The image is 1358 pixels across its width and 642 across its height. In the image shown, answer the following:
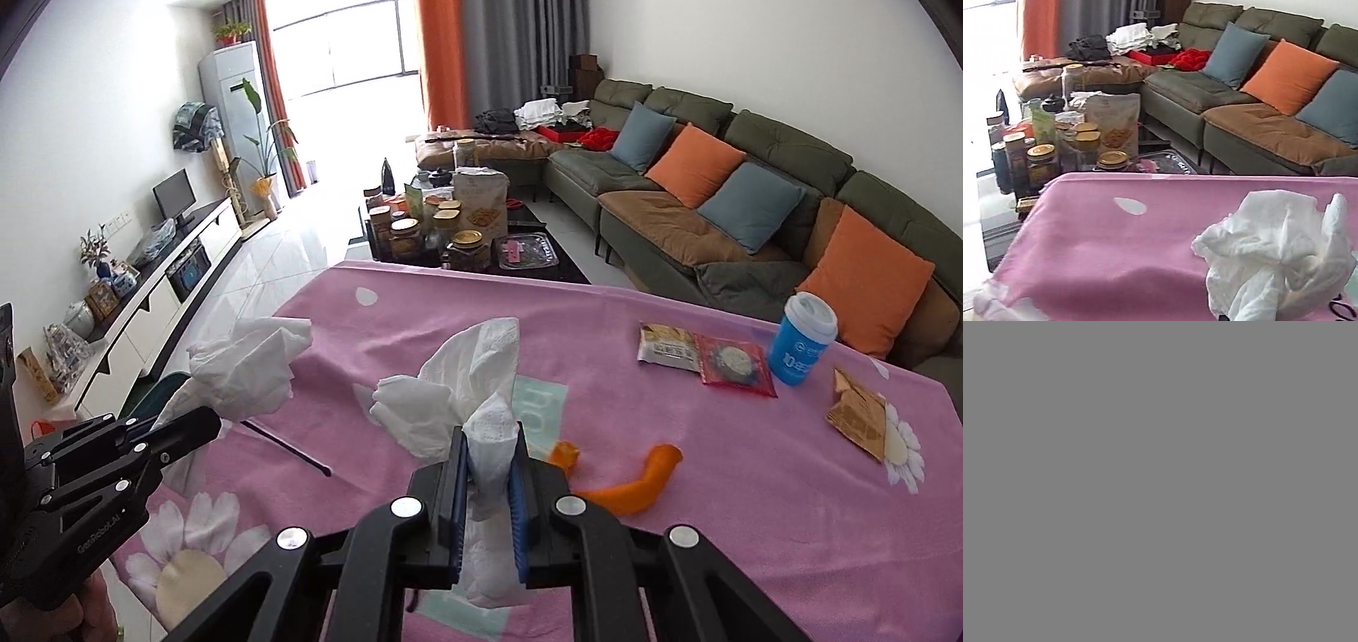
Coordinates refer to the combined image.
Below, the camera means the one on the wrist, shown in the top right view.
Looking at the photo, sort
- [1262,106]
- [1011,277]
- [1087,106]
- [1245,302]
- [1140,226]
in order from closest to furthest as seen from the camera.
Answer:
[1245,302], [1011,277], [1140,226], [1087,106], [1262,106]

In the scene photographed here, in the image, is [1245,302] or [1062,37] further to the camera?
[1062,37]

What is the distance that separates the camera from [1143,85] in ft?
7.907

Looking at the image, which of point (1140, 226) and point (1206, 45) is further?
point (1206, 45)

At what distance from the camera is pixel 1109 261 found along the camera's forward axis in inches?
10.68

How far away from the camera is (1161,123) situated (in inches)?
91.57

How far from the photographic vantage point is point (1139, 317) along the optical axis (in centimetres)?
23.4

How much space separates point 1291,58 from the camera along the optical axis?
72.90 inches

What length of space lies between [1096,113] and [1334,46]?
144.4 cm

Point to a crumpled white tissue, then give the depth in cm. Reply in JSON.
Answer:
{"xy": [1280, 254], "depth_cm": 11.1}

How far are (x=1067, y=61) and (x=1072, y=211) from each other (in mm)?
2667

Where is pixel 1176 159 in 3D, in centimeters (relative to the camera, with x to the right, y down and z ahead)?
(5.2, -0.4, 116.7)

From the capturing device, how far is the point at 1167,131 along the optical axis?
2272 millimetres

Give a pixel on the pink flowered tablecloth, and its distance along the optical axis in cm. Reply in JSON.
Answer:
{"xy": [1133, 289], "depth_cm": 24.4}

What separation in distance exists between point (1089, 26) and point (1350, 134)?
2.955m

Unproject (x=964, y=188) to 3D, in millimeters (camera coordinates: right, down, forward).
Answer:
(-1186, 98, 1925)

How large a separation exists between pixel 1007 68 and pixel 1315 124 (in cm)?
398.8

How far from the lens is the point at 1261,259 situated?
0.113m

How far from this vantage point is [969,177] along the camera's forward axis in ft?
6.668
